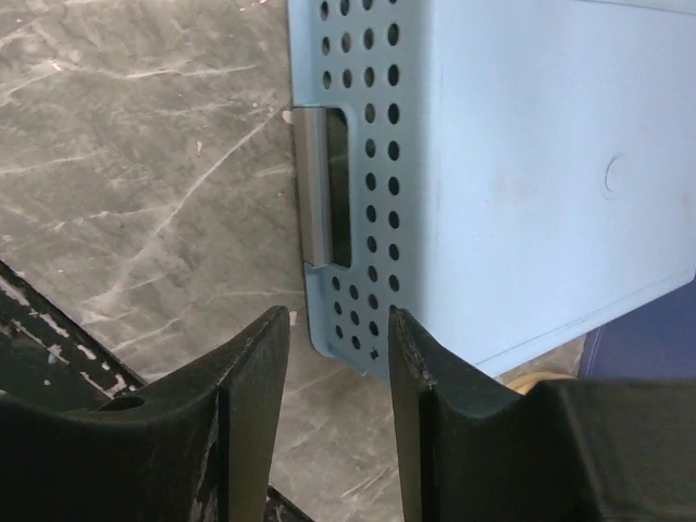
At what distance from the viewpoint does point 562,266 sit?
0.245 meters

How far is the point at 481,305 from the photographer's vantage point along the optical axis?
21.8 cm

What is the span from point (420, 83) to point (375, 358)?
13.7 cm

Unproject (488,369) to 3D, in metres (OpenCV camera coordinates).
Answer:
(0.071, 0.054, 0.235)

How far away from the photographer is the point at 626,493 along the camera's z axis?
1.15 inches

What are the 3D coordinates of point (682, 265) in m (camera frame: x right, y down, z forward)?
(0.235, 0.003, 0.324)

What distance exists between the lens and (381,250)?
215mm

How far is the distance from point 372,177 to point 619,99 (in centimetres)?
13.6

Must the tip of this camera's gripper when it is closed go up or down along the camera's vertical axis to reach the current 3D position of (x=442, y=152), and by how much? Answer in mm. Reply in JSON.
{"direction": "up", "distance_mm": 60}

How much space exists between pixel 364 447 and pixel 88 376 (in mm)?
185

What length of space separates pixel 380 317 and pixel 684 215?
0.748ft

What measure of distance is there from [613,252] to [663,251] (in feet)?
0.205

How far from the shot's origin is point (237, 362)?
9.6 centimetres

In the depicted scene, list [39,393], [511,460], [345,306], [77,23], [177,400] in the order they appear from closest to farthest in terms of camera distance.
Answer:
[511,460] → [177,400] → [77,23] → [39,393] → [345,306]

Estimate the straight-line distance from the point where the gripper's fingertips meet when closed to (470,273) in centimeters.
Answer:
8.3

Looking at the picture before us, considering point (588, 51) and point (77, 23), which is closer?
point (77, 23)

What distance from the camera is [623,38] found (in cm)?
22.3

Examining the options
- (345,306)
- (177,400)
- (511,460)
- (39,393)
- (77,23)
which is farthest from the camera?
(345,306)

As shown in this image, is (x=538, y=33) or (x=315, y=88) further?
(x=315, y=88)

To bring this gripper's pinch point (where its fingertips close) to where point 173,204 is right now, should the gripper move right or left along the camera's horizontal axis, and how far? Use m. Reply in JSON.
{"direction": "left", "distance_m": 0.076}

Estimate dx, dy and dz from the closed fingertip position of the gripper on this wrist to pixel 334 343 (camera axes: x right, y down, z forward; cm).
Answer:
(-0.5, 2.9, 12.0)

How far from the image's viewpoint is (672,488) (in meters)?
0.029

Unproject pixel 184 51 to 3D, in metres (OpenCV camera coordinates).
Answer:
(-0.069, -0.088, 0.199)

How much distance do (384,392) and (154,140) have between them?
0.691 feet

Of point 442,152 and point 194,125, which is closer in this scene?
point 442,152

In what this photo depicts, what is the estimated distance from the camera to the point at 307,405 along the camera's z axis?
28.6cm

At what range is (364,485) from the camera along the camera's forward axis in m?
0.333
